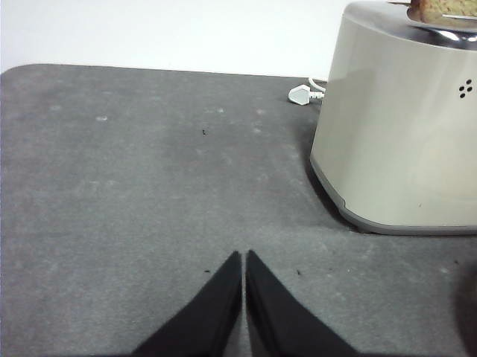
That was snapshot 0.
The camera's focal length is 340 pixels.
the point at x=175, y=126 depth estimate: 48.6 cm
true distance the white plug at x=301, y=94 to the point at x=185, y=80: 22.5 cm
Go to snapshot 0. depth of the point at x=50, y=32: 63.1 cm
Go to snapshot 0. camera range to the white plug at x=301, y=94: 60.1 cm
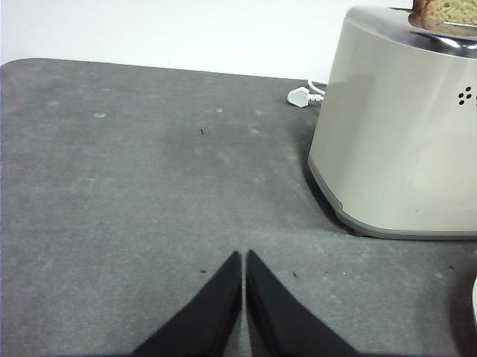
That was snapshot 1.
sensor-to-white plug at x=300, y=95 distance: 60.2 cm
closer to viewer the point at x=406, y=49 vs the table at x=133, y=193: the point at x=406, y=49
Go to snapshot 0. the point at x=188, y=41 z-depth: 67.5 cm
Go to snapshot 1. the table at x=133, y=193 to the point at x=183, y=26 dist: 44.5 cm
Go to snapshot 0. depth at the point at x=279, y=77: 73.1 cm
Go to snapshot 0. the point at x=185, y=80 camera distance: 65.5 cm
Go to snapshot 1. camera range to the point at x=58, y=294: 23.7 cm
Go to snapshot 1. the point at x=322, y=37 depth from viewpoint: 71.1 cm
